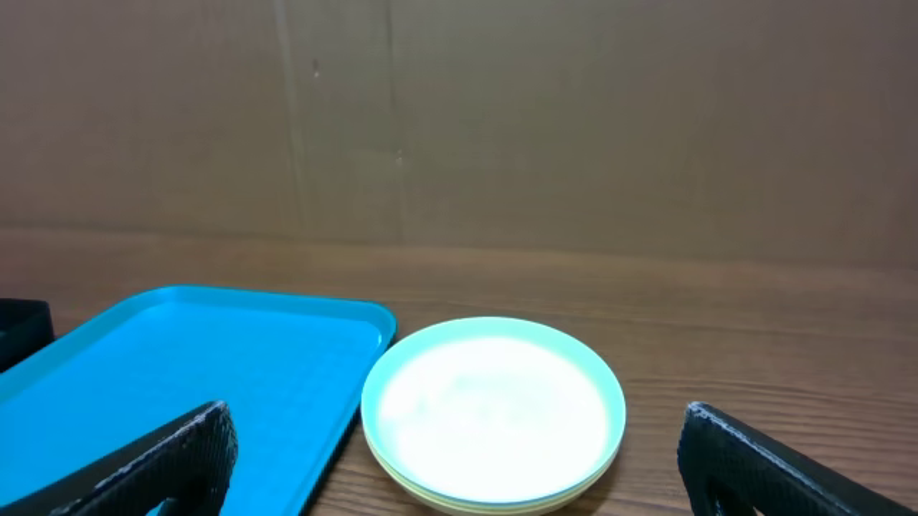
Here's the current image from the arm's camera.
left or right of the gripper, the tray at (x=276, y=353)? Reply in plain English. The tray at (x=276, y=353) lies to the gripper's left.
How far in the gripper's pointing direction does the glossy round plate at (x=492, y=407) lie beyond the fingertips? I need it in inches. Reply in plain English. The approach-axis offset between the TCP and the glossy round plate at (x=492, y=407) is 7.7 inches.
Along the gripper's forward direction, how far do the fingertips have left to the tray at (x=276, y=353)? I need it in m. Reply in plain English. Looking down the gripper's axis, the fingertips are behind the tray at (x=276, y=353) by 0.276 meters.
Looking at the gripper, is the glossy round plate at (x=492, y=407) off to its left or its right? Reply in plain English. From the hand's current position, the glossy round plate at (x=492, y=407) is to the right.
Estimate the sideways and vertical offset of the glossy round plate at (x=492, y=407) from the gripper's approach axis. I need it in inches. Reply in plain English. In the gripper's frame, pointing the fingers straight at the glossy round plate at (x=492, y=407) calls for a shift of 1.0 inches to the right and 6.8 inches down.
